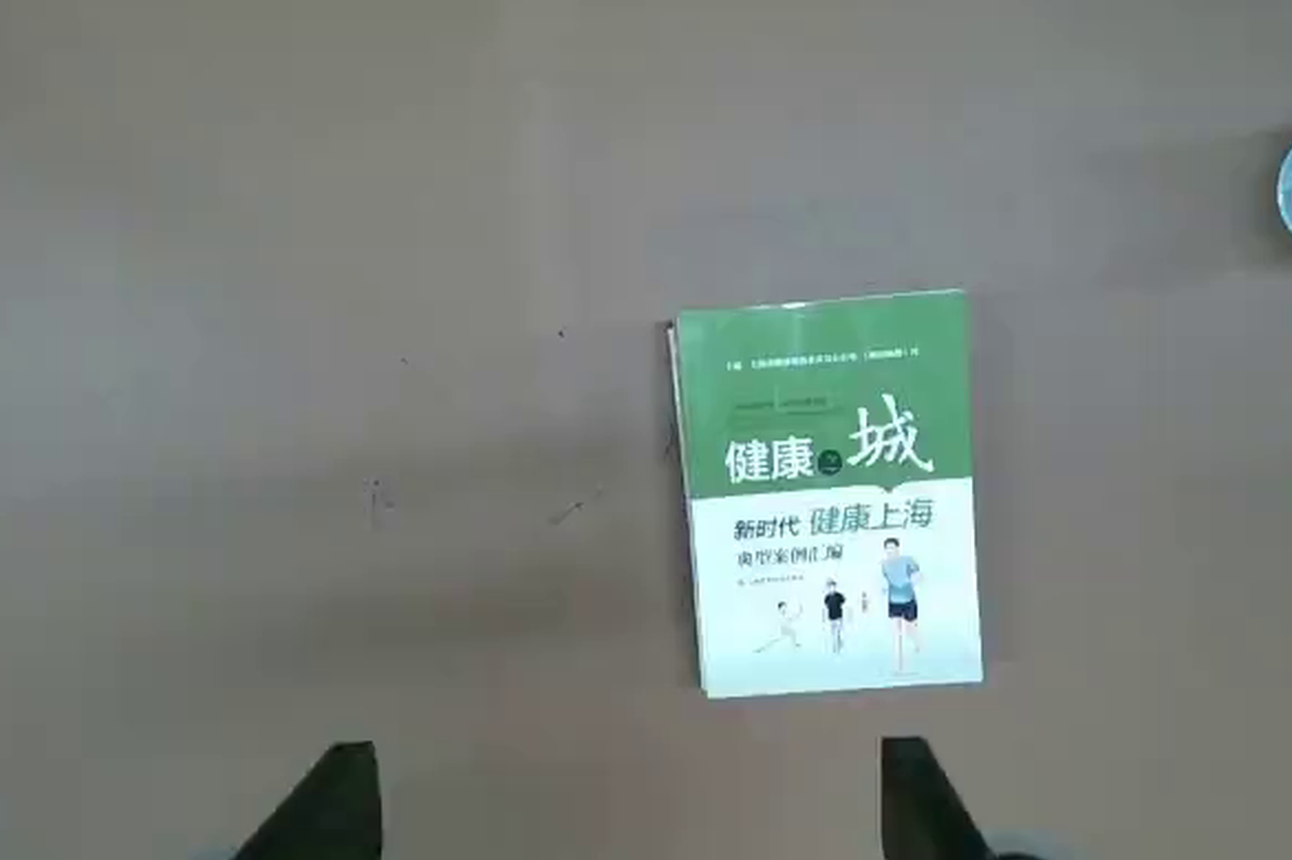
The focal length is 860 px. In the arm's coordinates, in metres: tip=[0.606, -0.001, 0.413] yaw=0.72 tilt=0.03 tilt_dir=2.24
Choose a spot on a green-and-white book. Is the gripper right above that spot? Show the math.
Green-and-white book: pixel (834, 490)
Spot straight below the gripper: (672, 475)
Gap right in the picture: about 0.098 m
Gap up in the picture: about -0.005 m
Picture right, in the arm's axes = (cos(yaw), sin(yaw)) = (cos(0.72), sin(0.72)) = (0.752, 0.659)
Picture up, in the arm's axes = (-sin(yaw), cos(yaw)) = (-0.659, 0.752)
Move = gap right * picture right + gap up * picture up = 0.098 * (0.752, 0.659) + (-0.005) * (-0.659, 0.752) = (0.077, 0.061) m
New position = tip + move = (0.606, -0.001) + (0.077, 0.061) = (0.683, 0.060) m
Length of the move = sqrt(0.077^2 + 0.061^2) = 0.098 m
Lined up (within 0.02 m)? 0.098 >= 0.02, so no
